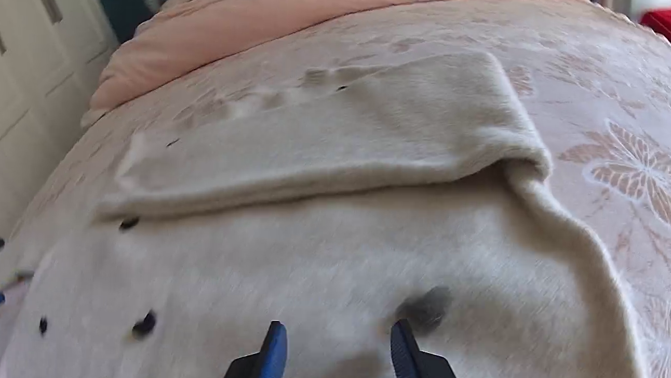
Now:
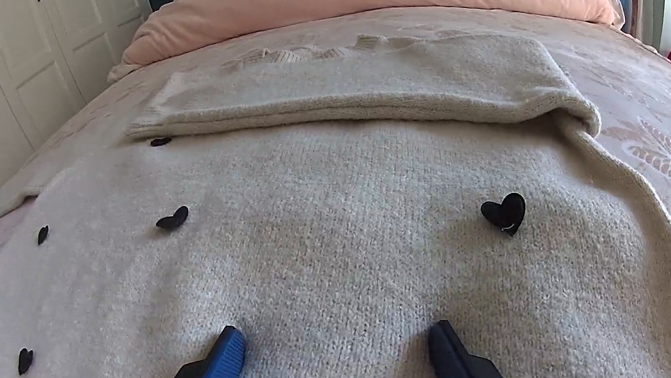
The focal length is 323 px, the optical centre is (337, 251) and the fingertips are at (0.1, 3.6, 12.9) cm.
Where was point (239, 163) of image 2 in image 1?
[193, 260]
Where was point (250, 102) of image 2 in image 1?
[198, 183]
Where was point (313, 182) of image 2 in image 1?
[255, 281]
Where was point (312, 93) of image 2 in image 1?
[253, 169]
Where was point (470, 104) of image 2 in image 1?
[402, 171]
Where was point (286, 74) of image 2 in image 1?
[234, 136]
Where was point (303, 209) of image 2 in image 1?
[246, 315]
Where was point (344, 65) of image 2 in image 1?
[289, 117]
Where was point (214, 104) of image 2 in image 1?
[169, 181]
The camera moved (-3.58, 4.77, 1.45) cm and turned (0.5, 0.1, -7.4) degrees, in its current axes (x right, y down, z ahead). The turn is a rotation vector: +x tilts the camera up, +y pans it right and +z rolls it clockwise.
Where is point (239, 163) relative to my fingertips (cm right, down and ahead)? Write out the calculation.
Match in image 1: (193, 260)
Lens distortion: small
Without the rotation = (193, 260) rotated by (-0.5, -0.1, 7.4) degrees = (192, 244)
Disparity in y = 244 - 163 = 81 px
Pixels from centre = 244 - 251 = -7 px
Depth = (focal length × move down - pixels from centre × move ahead) / disparity = (323 × 4.77 - (-7) × 1.45) / 81 = (1540.71 - (-10.15)) / 81 = 1550.86 / 81 = 19.1 cm
Right of the camera ≈ -6.1 cm
Down from the camera ≈ -5.5 cm
From the fingertips = (right, down, depth) - fingertips = (-6.1, -5.5, 19.1) - (0.1, 3.6, 12.9) = (-6.2, -9.1, 6.2) cm
If I closed now, would that point be between the fingertips? no
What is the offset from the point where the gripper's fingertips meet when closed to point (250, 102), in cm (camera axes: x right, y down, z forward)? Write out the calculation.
Match in image 1: (198, 183)
Lens distortion: too large to triangulate
Estimated depth ≈ 23.7 cm
Right of the camera ≈ -7.1 cm
Down from the camera ≈ -12.2 cm
From the fingertips = (right, down, depth) - fingertips = (-7.1, -12.2, 23.7) - (0.1, 3.6, 12.9) = (-7.2, -15.8, 10.8) cm
If I closed now, would that point be between the fingertips? no
